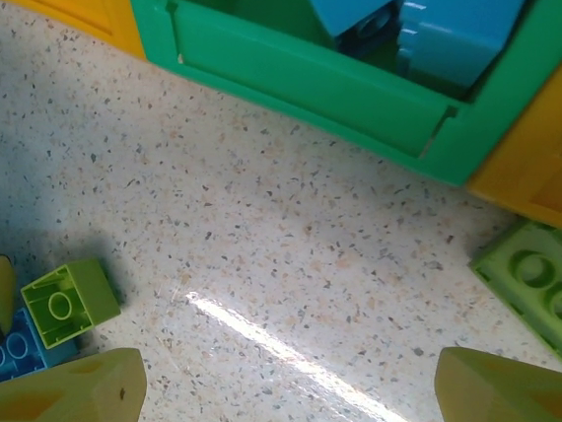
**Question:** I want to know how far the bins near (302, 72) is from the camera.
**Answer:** 121mm.

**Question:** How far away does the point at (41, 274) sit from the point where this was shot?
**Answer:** 207mm.

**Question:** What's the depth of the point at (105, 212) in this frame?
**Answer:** 194mm.

